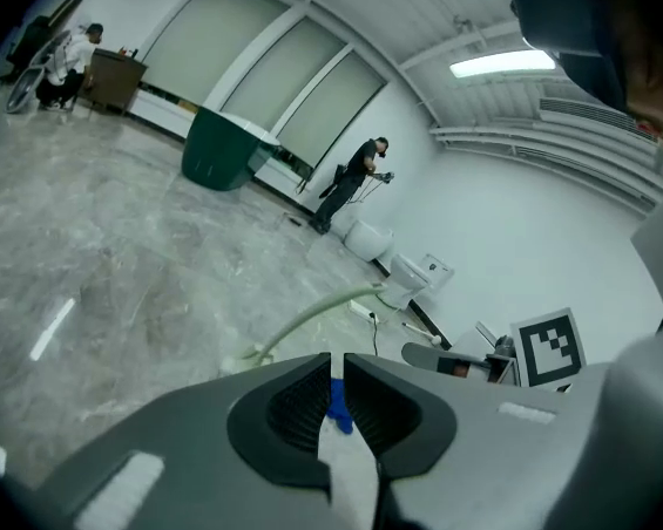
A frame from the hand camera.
Along the viewing direction, how far away is the spot at (420, 318) (m)?

1.92

Does the camera see the spot at (329, 432) at a greater distance than the spot at (406, 154)?

Nope.

Does the point at (338, 406) sit beyond the 1m mark from the camera?

Nope.

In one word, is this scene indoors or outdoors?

Indoors

What distance is there between the spot at (308, 282) and the point at (338, 406) (m)?

0.65

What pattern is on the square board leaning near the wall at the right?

A black and white blocky marker

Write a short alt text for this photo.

A tilted wrist-camera view past a dark gripper shows a room with a toilet, a green tub and people in the background.

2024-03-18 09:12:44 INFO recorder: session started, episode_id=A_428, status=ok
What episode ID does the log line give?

A_428

